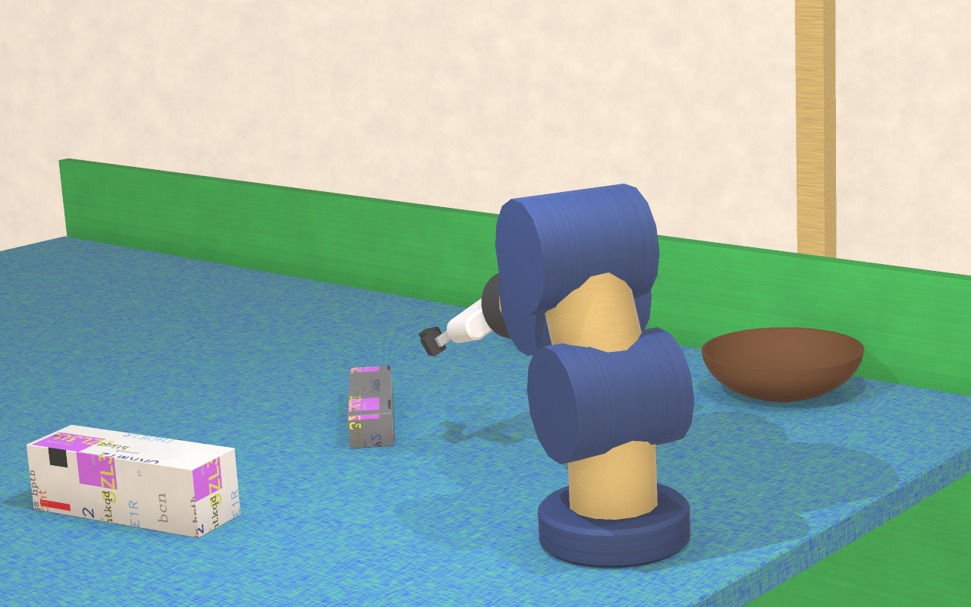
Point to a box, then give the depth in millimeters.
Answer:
(370, 407), 1934 millimeters

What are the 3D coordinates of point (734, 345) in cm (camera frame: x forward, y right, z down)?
(209.4, 28.4, 4.8)

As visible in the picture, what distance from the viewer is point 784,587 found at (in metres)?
2.23

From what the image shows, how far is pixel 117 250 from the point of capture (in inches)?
115.50

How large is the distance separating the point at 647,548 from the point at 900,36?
2878 mm

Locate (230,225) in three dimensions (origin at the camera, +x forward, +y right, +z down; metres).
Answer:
(2.788, -0.388, -0.118)

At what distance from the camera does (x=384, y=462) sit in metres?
1.87

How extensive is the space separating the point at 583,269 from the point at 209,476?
40.9 centimetres

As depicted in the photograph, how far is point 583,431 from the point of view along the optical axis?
5.064 feet

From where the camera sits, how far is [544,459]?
1.86m

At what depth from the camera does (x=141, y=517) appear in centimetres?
172.2

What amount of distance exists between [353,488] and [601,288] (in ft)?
1.23

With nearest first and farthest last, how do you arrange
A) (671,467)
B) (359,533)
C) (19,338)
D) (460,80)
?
(359,533), (671,467), (19,338), (460,80)

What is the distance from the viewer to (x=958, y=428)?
6.182ft

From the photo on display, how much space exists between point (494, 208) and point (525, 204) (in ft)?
9.70

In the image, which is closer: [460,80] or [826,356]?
[826,356]

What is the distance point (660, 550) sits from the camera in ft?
5.18

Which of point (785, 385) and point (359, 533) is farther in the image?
point (785, 385)
